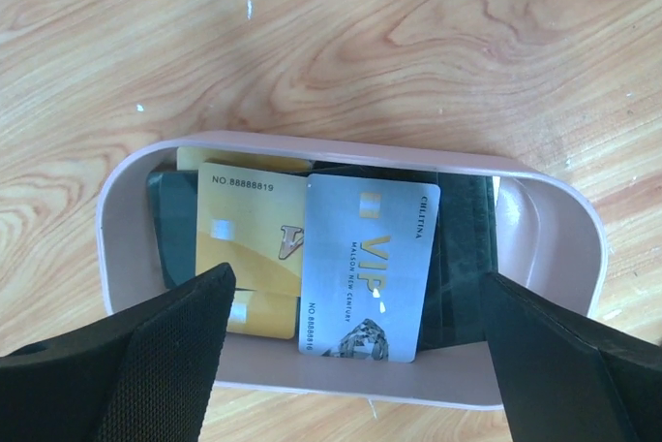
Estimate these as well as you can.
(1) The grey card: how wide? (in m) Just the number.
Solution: 0.054
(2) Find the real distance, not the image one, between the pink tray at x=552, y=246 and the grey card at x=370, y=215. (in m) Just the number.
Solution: 0.087
